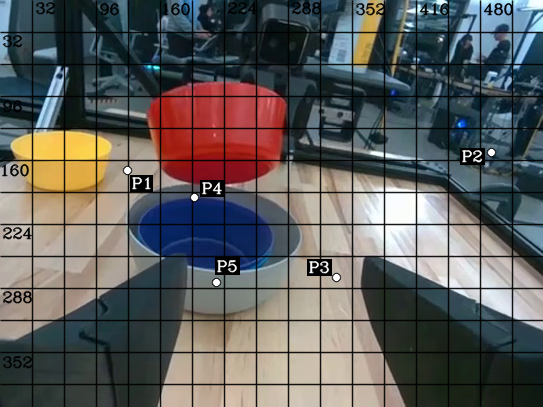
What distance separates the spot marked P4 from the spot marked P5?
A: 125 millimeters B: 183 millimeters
A
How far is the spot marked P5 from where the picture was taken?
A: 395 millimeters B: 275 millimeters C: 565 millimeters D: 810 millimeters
B
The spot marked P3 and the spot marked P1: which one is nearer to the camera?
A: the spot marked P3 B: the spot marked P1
A
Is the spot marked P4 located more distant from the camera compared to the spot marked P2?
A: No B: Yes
A
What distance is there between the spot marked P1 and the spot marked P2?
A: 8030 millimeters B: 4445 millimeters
B
